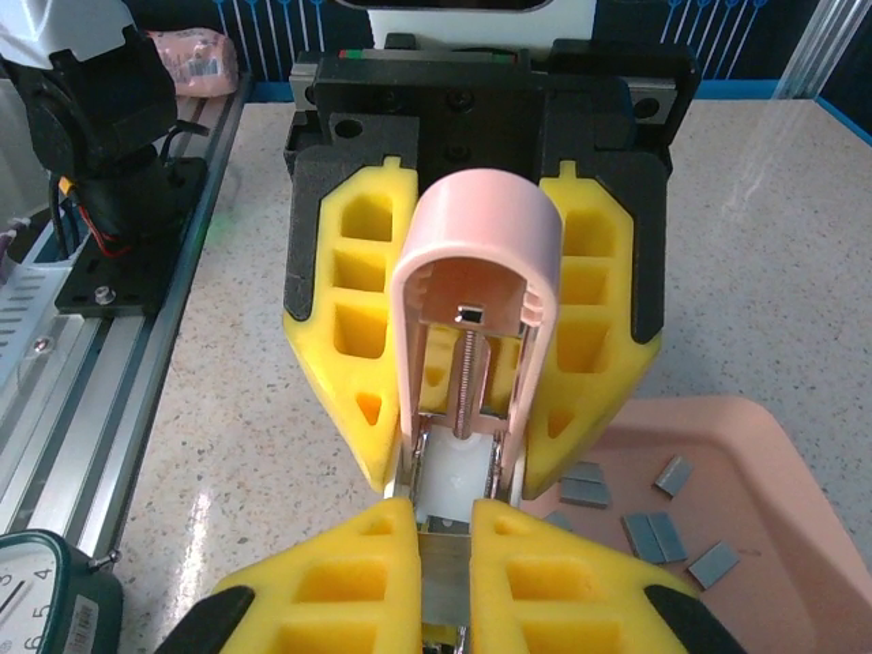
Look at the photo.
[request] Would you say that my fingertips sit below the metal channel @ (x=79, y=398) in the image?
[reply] Yes
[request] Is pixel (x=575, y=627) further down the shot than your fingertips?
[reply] Yes
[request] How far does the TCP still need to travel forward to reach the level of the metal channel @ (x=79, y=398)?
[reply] Approx. 21.1 centimetres
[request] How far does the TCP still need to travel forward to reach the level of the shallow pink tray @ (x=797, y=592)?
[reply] Approx. 11.6 centimetres
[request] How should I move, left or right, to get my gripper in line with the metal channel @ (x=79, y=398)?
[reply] Left
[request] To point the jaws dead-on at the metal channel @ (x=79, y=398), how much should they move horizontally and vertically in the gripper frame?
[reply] 22.8 centimetres left, then 11.2 centimetres down
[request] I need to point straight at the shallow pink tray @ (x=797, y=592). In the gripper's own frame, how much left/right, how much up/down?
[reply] 18.2 centimetres right, then 16.7 centimetres down
